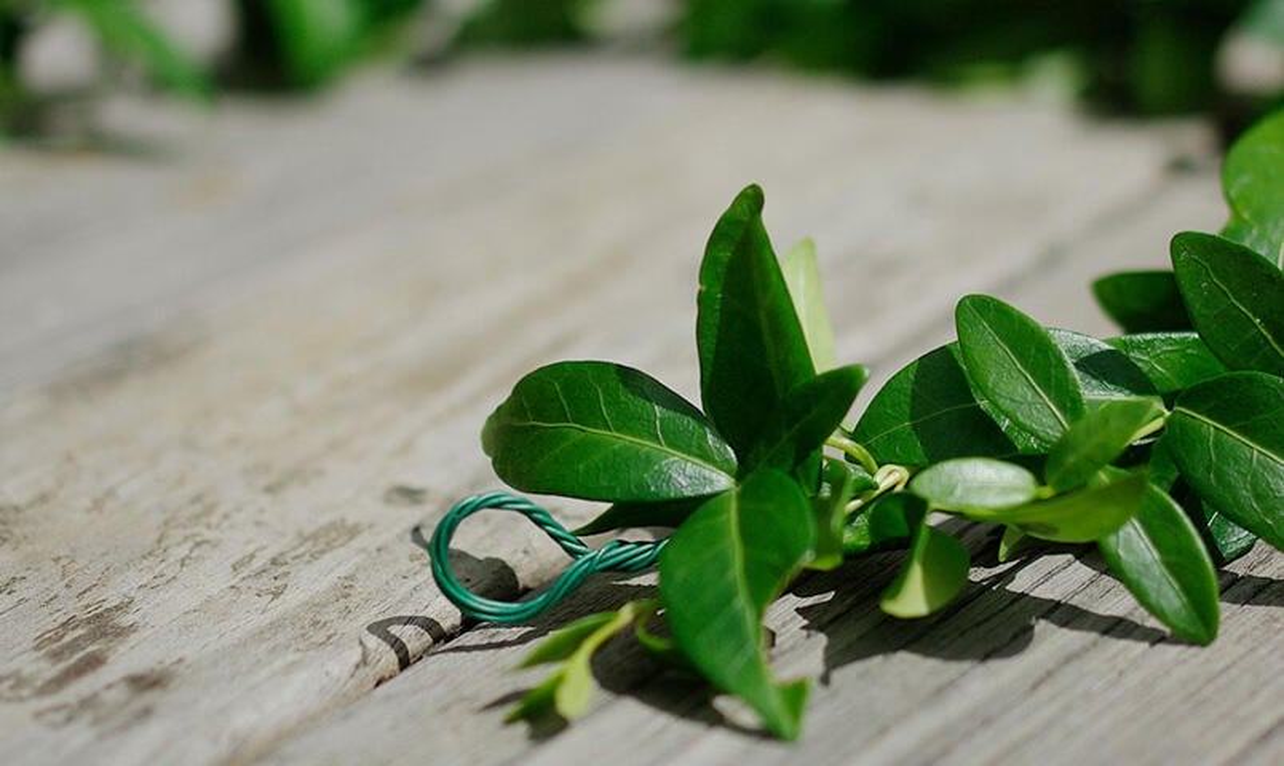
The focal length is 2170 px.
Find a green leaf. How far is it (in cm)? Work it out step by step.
Position in the image: (745, 326)
Endpoints: (741, 192), (748, 454)
Size in pixels = sqrt((748 - 741)**2 + (454 - 192)**2) = 262 px
Real size ~ 3.7 cm
Depth = focal length * real size / size in pixels = 2170 * 3.7 / 262 = 30.6 cm
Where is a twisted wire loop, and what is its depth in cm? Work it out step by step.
Position in the image: (556, 533)
Endpoints: (431, 559), (658, 559)
Size in pixels = 658 - 431 = 227 px
Real size ~ 3.4 cm
Depth = focal length * real size / size in pixels = 2170 * 3.4 / 227 = 32.5 cm
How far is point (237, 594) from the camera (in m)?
0.340
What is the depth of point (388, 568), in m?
0.347
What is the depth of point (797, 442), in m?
0.306
